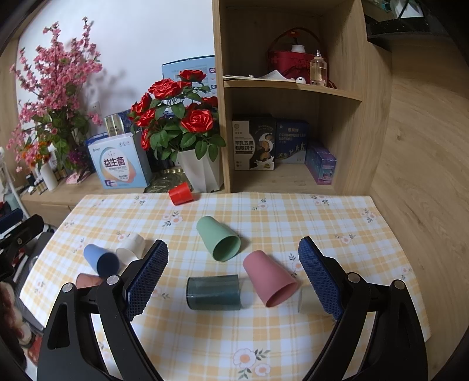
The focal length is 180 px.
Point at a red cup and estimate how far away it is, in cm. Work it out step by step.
Position in the image: (179, 195)
Endpoints: (170, 198), (190, 190)
Apparent size = √((190 - 170)² + (198 - 190)²) = 22 px
Actual size ≈ 6.8 cm
Depth = focal length · actual size / apparent size = 180 · 6.8 / 22 = 55.6 cm
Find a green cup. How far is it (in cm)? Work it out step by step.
Position in the image: (220, 251)
Endpoints: (205, 216), (232, 257)
Apparent size = √((232 - 205)² + (257 - 216)²) = 49 px
Actual size ≈ 11.6 cm
Depth = focal length · actual size / apparent size = 180 · 11.6 / 49 = 42.6 cm
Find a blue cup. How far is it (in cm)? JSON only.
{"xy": [105, 262], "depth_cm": 33.0}
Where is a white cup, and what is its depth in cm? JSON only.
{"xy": [131, 248], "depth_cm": 35.1}
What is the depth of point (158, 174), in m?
0.798
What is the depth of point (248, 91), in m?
0.705
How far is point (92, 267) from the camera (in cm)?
30.4
